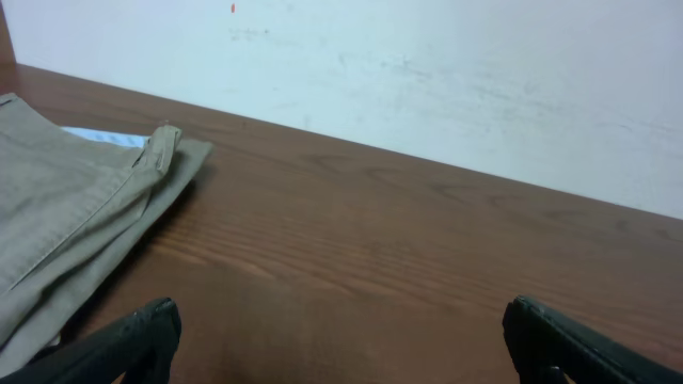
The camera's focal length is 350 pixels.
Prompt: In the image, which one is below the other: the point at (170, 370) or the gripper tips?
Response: the point at (170, 370)

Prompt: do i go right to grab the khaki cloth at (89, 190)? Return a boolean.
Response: false

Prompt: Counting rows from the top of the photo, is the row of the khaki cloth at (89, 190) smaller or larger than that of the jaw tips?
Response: smaller

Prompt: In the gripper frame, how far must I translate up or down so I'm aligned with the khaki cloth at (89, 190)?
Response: down by 4.5cm

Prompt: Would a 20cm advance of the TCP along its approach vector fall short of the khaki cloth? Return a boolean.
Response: false

